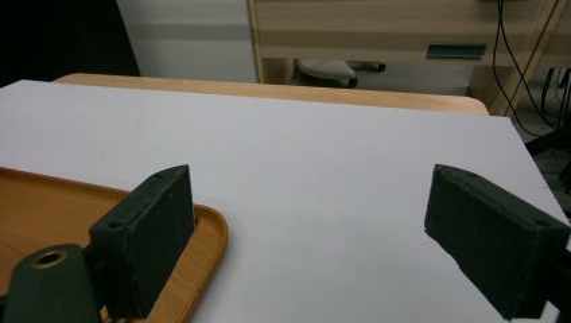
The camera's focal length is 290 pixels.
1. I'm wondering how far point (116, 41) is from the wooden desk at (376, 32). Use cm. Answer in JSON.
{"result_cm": 120}
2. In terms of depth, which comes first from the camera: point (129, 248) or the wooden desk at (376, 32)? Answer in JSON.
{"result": "point (129, 248)"}
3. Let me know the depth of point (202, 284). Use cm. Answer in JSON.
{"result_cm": 18}
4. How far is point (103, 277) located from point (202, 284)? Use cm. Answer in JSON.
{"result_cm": 13}
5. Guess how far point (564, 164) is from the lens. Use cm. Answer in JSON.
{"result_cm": 115}
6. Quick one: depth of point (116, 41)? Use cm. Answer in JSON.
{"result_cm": 137}
